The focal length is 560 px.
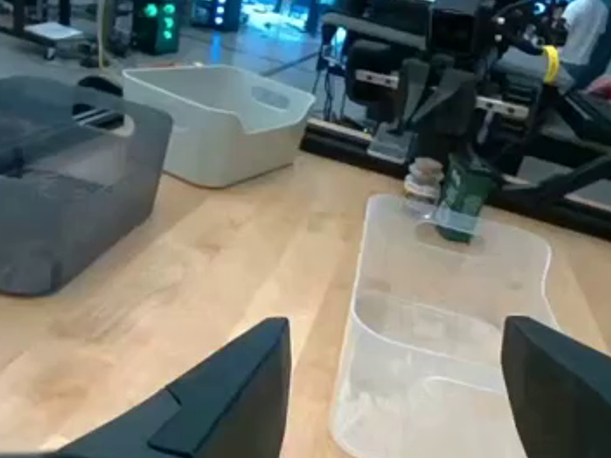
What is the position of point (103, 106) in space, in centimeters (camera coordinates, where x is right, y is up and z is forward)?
(-17.1, 10.4, 49.4)

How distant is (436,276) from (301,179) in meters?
0.24

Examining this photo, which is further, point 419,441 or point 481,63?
point 481,63

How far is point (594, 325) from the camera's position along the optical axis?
1.577 ft

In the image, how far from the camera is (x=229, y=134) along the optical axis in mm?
544

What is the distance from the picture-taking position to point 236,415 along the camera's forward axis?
7.3cm

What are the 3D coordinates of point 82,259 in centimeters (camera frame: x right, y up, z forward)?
(-15.0, -2.1, 38.8)

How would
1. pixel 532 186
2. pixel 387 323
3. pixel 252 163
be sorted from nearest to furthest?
pixel 387 323
pixel 252 163
pixel 532 186

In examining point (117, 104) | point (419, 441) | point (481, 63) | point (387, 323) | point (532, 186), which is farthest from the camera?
point (532, 186)

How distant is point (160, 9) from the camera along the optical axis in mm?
4518

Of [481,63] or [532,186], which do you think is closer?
[481,63]

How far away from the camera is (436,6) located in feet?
1.68

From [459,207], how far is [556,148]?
50.8 cm

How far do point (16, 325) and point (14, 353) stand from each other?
0.083 feet

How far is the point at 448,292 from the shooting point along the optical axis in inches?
18.12

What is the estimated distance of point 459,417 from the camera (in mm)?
324

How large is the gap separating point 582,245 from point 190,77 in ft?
1.67

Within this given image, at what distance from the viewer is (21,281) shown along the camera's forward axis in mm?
346

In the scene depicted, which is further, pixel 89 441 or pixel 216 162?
pixel 216 162

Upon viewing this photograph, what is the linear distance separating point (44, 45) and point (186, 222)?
14.613ft

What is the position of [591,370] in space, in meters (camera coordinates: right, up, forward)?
(0.041, -0.020, 0.077)

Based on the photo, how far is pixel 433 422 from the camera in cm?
32.0

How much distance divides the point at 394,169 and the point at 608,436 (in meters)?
0.68
